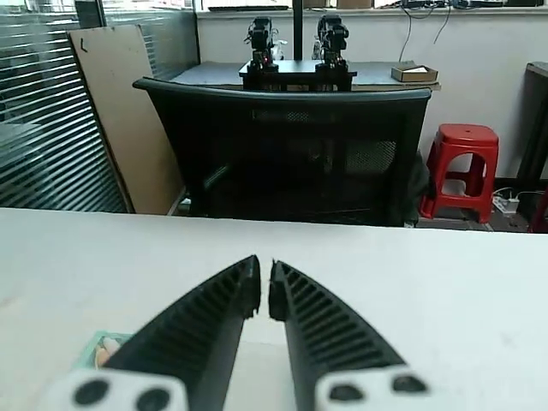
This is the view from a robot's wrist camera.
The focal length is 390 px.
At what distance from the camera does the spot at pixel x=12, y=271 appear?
From the viewpoint of this photo, the spot at pixel x=12, y=271 is 49.9 cm away.

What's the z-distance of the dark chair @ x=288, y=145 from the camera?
The dark chair @ x=288, y=145 appears at a camera distance of 64.5 cm.

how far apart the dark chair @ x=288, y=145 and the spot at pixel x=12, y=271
The distance separating the dark chair @ x=288, y=145 and the spot at pixel x=12, y=271 is roughly 42.9 cm.

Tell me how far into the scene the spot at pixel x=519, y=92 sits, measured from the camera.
Seen from the camera, the spot at pixel x=519, y=92 lies at a depth of 192.9 cm.

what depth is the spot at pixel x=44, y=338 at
The estimated depth of the spot at pixel x=44, y=338 from the camera is 40.1 cm.

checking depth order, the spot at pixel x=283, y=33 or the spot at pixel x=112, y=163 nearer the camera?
Between the spot at pixel x=112, y=163 and the spot at pixel x=283, y=33, the nearer to the camera turns out to be the spot at pixel x=112, y=163.

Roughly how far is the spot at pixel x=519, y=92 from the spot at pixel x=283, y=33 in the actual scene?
The distance separating the spot at pixel x=519, y=92 and the spot at pixel x=283, y=33 is roughly 120.7 cm.

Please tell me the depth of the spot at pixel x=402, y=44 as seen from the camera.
The depth of the spot at pixel x=402, y=44 is 187.1 cm.

